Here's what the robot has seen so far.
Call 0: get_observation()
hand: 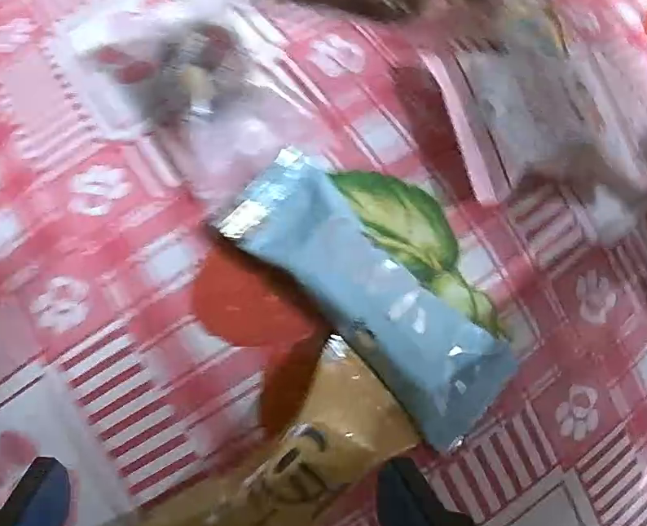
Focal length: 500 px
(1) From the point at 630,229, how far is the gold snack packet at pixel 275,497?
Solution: ~174 mm
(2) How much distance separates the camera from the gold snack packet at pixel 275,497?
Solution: ~139 mm
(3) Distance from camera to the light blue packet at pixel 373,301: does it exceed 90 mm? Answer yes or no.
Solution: Yes
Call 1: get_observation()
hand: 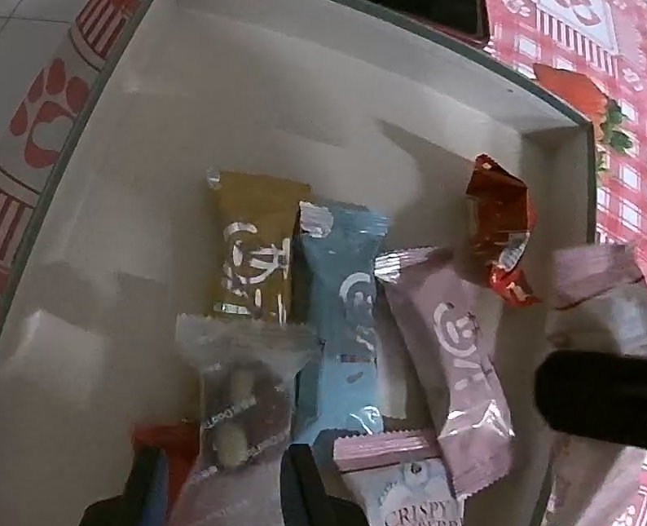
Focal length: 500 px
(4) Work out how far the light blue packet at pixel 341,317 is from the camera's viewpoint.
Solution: ~179 mm
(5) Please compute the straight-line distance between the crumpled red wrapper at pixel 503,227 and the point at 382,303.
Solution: ~60 mm
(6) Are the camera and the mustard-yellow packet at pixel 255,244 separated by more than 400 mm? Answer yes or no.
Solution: No
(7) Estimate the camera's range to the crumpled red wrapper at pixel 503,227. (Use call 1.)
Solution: ~199 mm
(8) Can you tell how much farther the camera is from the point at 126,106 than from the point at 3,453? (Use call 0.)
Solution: ~35 mm
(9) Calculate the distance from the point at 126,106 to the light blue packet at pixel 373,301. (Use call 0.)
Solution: ~115 mm
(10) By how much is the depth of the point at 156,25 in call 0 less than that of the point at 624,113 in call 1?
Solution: 95 mm
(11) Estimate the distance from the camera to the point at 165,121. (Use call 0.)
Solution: ~174 mm
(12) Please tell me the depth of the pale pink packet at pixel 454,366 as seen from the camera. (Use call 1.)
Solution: ~184 mm
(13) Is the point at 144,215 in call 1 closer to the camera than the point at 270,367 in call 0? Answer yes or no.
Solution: No
